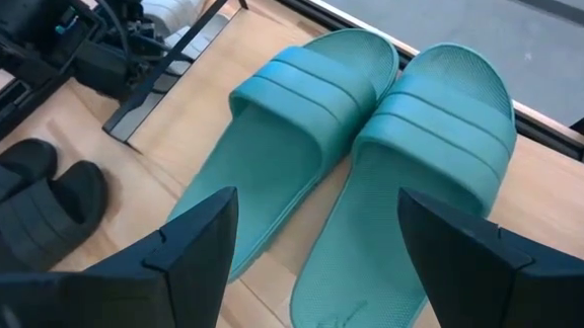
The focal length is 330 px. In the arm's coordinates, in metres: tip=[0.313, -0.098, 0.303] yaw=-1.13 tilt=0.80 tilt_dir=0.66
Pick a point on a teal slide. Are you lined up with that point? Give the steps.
Teal slide: at (302, 105)
Spot straight below the gripper: (353, 249)
Error right in the image ~ -0.028 m
Error up in the image ~ 0.098 m
Image right, in the arm's axes = (cos(yaw), sin(yaw)) = (cos(-1.13), sin(-1.13)) = (0.427, -0.904)
Image up, in the arm's axes = (-sin(yaw), cos(yaw)) = (0.904, 0.427)
Move = error right * image right + error up * image up = -0.028 * (0.427, -0.904) + 0.098 * (0.904, 0.427) = (0.077, 0.067) m
New position = tip + move = (0.313, -0.098) + (0.077, 0.067) = (0.390, -0.031) m
Distance to move = sqrt(0.077**2 + 0.067**2) = 0.102 m
Lined up (within 0.02 m)? 0.102 >= 0.02, so no
